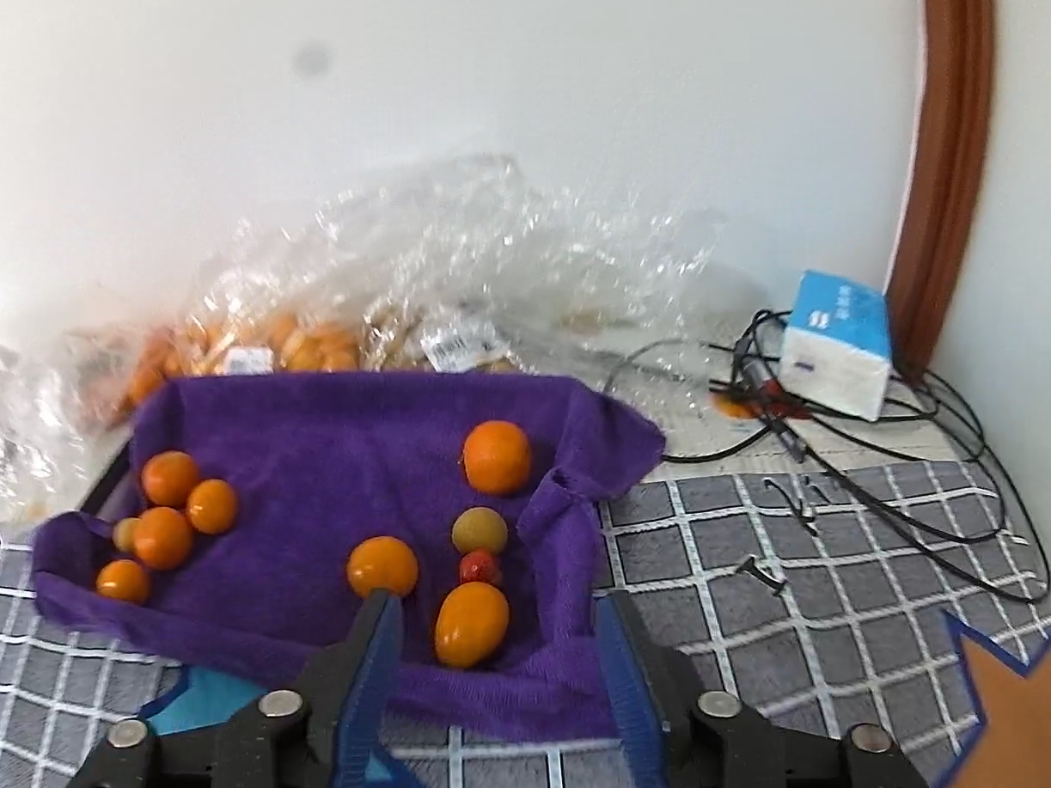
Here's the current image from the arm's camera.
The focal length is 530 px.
Hey, in this wrist-cam shot, is the oval orange fruit at (471,622) down or up from the round orange at (495,456)?
=> Down
Does the round orange at (495,456) measure more than 60 millimetres in width?
=> No
